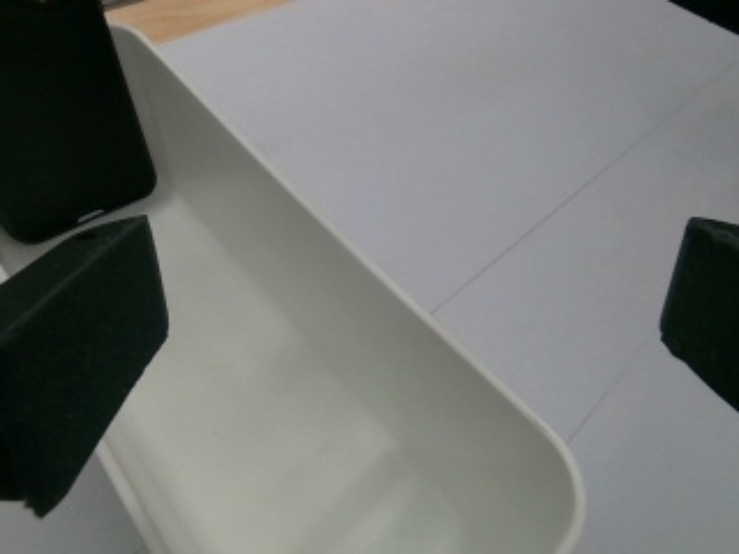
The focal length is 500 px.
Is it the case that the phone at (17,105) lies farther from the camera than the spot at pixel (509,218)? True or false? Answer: False.
